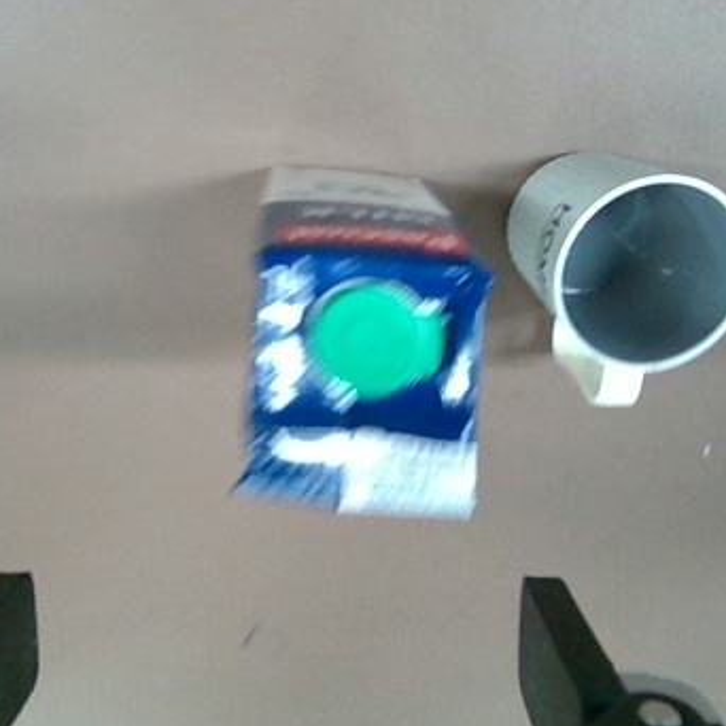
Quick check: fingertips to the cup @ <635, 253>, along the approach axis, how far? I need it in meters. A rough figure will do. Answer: 0.25
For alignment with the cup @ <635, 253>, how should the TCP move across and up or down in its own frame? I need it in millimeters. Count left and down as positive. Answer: [-163, -71]
